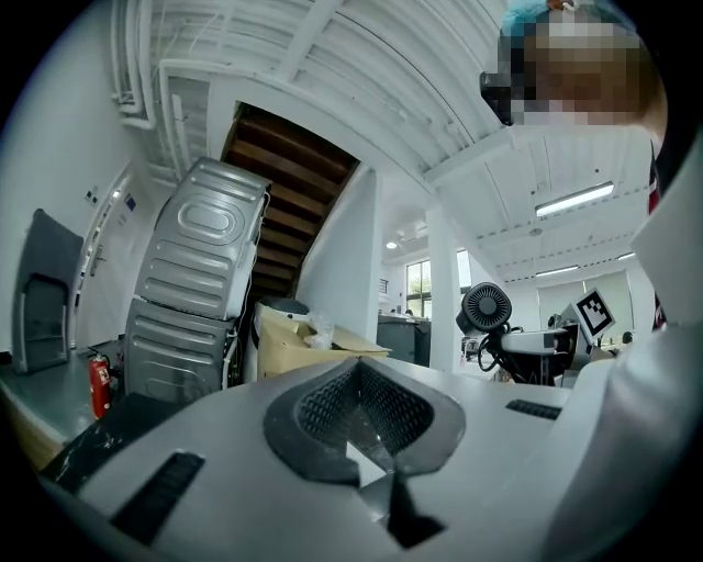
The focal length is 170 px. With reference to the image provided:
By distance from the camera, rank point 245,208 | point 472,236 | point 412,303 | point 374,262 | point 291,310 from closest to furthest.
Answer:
point 245,208
point 374,262
point 291,310
point 472,236
point 412,303

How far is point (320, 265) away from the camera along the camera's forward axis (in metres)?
2.019

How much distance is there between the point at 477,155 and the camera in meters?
1.155

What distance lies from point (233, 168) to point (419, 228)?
3.038 m

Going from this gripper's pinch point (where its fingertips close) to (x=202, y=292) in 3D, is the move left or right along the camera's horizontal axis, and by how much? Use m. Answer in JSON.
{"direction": "left", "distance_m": 0.704}

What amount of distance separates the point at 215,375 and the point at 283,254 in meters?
1.786

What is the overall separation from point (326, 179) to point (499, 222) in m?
2.764

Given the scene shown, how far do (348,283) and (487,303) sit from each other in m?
1.194

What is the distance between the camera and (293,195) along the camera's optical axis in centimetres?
163.3

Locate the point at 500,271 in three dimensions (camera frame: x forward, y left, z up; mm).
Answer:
(3839, -4194, 193)

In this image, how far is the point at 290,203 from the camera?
5.408 ft

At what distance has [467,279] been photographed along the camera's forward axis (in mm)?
4022

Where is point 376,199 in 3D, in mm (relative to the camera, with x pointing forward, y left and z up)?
(1379, -200, 702)

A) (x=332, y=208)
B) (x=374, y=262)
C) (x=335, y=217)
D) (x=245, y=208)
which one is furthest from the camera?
(x=335, y=217)

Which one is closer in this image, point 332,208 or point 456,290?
point 456,290

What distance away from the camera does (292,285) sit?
8.022 feet

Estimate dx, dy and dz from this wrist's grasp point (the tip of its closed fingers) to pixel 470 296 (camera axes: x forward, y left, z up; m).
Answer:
(0.109, -0.168, 0.025)

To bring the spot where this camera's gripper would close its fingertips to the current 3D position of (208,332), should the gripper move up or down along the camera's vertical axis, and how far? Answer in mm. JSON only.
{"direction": "down", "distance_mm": 193}

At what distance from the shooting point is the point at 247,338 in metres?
1.408

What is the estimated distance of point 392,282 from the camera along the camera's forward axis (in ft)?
13.627

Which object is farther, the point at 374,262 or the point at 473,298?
the point at 374,262

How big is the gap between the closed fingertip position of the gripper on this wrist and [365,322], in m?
1.010

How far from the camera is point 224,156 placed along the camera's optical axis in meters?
1.086

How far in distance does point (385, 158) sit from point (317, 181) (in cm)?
71.4

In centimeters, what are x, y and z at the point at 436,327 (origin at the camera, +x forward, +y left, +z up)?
(152.1, -82.8, -49.3)

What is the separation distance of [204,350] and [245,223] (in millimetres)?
667

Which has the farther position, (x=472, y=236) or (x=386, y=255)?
(x=386, y=255)
